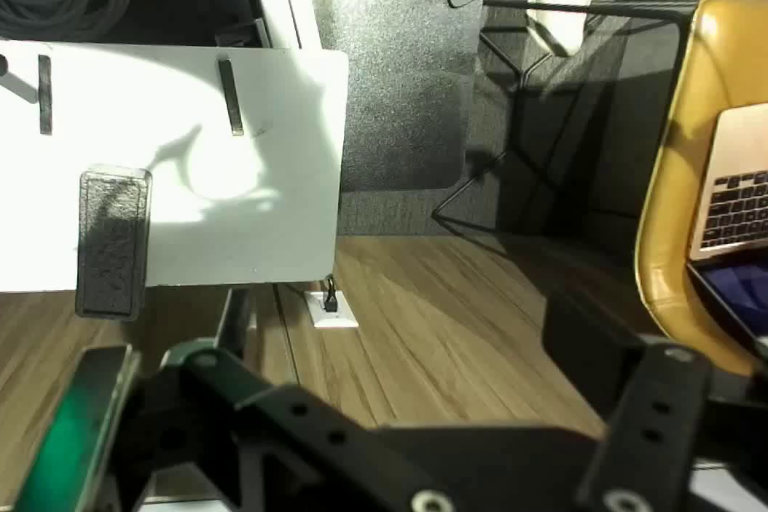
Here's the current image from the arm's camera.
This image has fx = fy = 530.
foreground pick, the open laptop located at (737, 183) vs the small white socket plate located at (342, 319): open laptop
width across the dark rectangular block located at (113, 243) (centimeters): 5.6
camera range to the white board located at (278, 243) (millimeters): 462
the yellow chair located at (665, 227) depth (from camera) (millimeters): 715
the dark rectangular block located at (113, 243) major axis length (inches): 4.8
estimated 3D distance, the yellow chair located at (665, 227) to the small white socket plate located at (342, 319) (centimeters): 51.3
